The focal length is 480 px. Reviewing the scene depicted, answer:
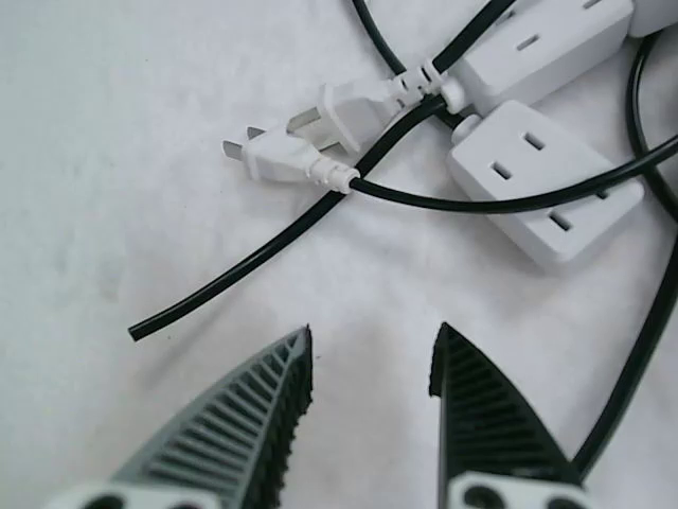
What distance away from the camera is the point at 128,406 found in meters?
0.16

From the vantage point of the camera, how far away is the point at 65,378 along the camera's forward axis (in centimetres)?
17.3

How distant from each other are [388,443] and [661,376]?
2.89 inches

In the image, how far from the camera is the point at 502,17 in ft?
0.45

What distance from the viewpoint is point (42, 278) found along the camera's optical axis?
0.18m

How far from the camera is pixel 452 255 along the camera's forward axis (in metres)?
0.14

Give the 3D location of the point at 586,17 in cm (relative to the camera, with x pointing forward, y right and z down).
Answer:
(13.1, 7.0, -6.3)

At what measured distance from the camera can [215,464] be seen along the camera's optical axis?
0.281 feet

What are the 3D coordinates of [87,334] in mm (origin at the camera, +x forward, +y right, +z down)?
(173, -86, 31)

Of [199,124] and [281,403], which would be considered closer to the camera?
[281,403]

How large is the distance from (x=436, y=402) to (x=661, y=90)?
0.350 ft

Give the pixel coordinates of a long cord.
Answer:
(272, 248)

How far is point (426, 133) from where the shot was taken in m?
0.15

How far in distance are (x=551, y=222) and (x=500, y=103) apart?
37 mm

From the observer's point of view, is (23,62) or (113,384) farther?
(23,62)

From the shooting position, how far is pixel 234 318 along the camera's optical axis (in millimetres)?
158

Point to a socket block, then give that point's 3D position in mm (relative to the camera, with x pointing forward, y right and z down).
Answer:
(542, 183), at (122, 54, -16)

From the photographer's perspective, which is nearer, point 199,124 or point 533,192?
point 533,192

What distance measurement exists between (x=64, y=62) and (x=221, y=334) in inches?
5.17
